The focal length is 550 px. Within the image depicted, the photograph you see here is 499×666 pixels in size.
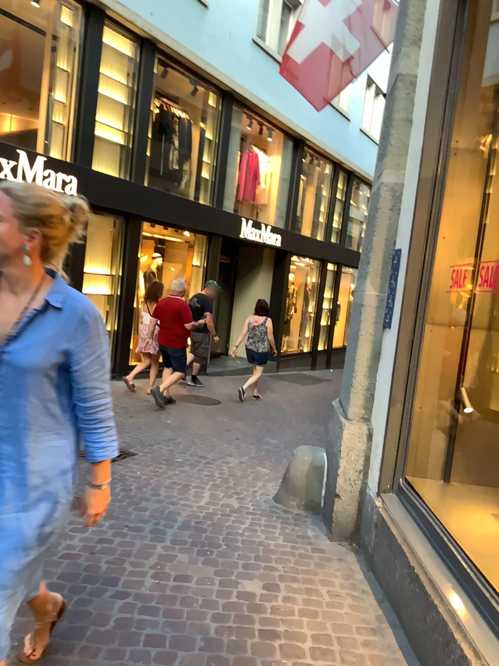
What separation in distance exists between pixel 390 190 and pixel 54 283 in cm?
226

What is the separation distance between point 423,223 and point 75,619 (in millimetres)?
2456

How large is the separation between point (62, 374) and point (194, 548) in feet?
5.96

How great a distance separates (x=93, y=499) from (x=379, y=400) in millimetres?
2002

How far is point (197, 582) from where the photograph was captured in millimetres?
2600

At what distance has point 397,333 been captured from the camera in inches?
118

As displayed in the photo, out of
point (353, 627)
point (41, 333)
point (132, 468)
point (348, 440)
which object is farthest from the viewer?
point (132, 468)

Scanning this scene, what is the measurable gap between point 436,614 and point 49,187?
6.38ft

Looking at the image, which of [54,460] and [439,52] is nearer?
[54,460]

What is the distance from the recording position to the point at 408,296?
2930 millimetres

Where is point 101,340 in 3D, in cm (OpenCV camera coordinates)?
(-42, 4, 157)

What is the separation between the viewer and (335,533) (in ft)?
10.7

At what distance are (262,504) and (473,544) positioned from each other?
5.80 feet

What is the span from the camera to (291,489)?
151 inches

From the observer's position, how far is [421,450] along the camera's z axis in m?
3.00

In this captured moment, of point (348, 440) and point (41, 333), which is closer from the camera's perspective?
point (41, 333)

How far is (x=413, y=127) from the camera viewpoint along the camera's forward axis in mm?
2945

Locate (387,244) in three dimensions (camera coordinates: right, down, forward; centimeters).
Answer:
(79, -46, 316)

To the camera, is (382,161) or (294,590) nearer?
(294,590)

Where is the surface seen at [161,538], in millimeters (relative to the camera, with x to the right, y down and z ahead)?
(-481, 1171, 3045)

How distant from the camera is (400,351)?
9.76ft

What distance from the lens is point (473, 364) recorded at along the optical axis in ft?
9.57

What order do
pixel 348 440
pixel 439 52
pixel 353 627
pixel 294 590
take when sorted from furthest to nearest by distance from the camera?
pixel 348 440 → pixel 439 52 → pixel 294 590 → pixel 353 627
